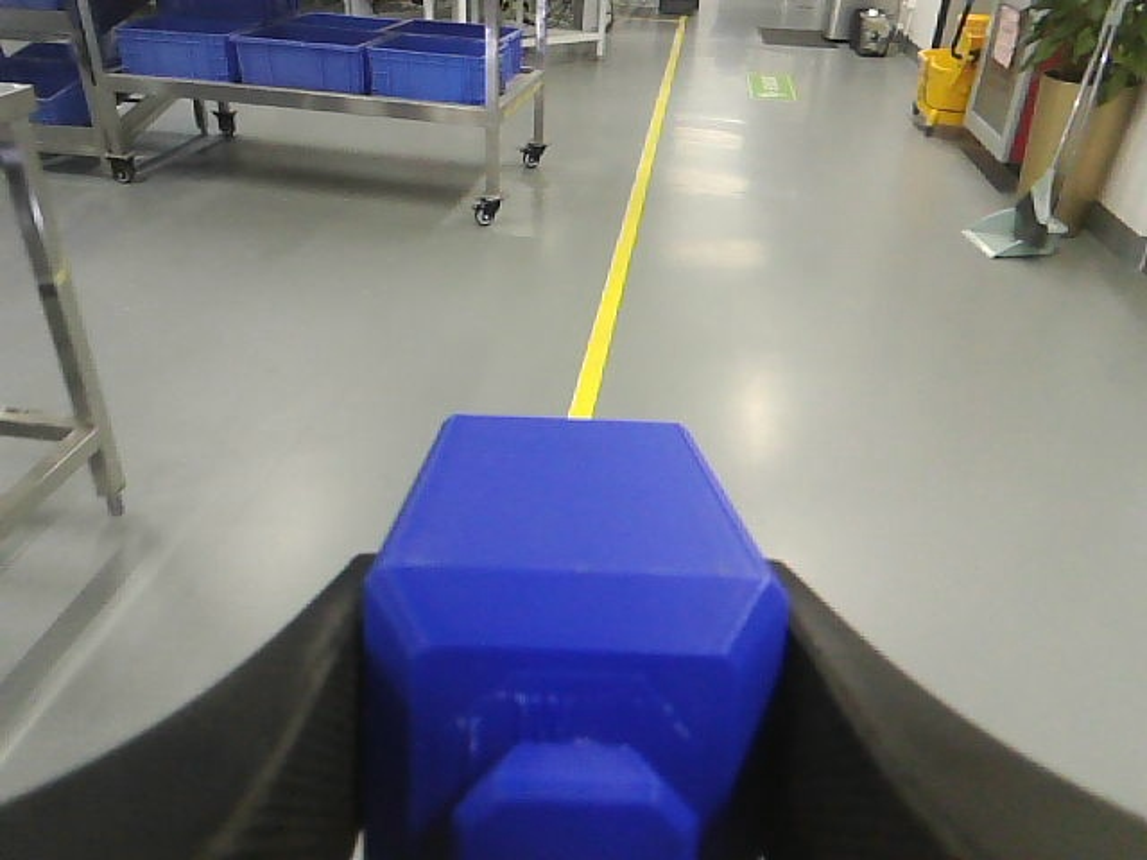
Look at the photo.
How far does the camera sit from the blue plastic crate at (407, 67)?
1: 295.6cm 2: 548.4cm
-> 1
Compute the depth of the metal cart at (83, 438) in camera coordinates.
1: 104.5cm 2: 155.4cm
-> 2
